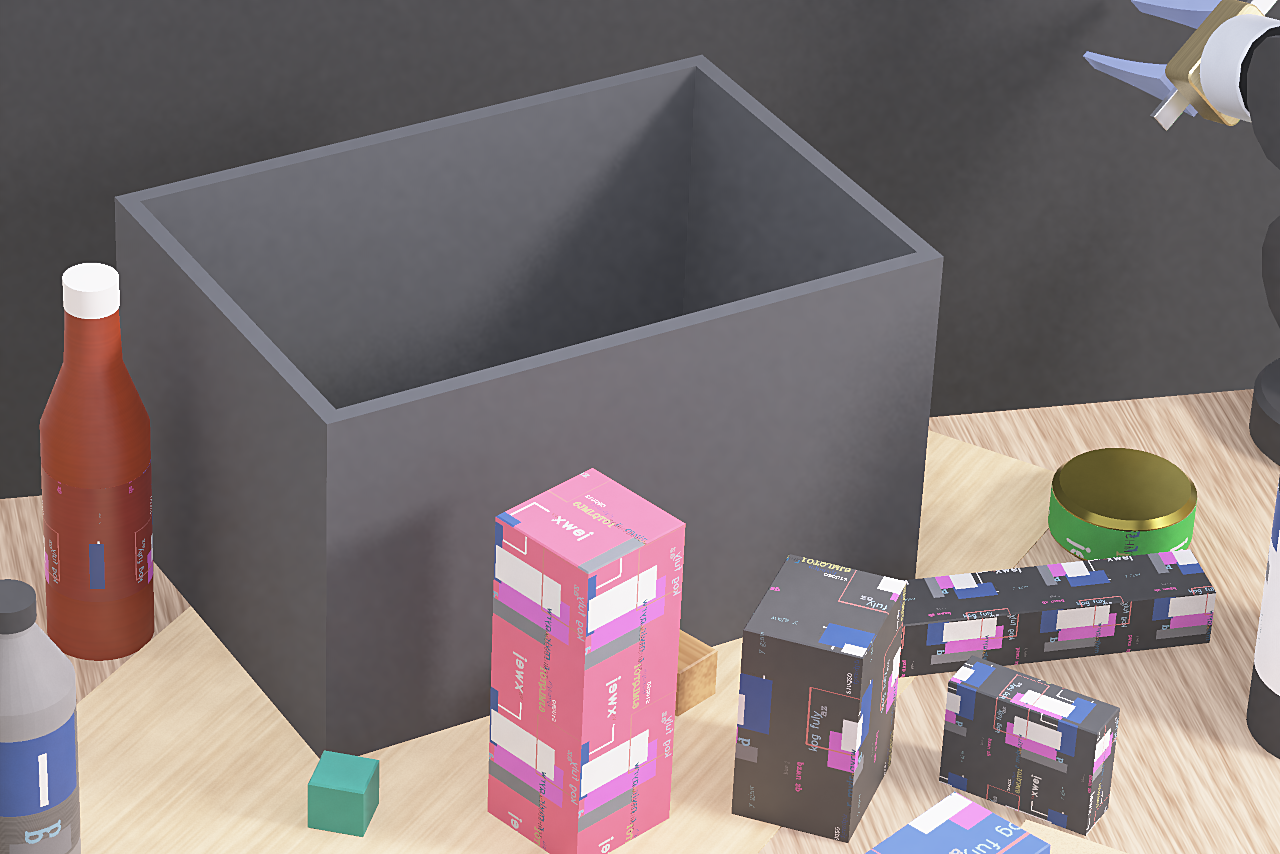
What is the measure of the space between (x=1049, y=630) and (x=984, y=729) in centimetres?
13.6

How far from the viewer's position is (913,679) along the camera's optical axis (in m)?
2.571

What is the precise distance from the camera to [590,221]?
8.928 feet

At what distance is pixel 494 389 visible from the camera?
2409 mm

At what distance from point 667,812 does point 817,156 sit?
407 mm

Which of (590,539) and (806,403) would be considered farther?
(806,403)

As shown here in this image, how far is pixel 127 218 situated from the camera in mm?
2539

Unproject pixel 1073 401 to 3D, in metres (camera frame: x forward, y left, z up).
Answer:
(3.160, -0.298, 0.018)

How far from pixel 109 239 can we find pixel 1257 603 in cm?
77.9

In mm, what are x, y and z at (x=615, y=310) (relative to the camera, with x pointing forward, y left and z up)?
(2766, 15, 70)

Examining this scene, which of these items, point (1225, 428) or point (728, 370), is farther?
point (1225, 428)

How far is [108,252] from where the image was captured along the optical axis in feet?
9.609

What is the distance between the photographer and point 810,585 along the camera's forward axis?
95.63 inches

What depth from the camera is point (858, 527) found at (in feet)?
8.534

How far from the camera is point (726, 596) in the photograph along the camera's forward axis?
8.446 feet

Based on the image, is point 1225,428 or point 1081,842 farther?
point 1225,428

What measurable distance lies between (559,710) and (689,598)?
0.209 m
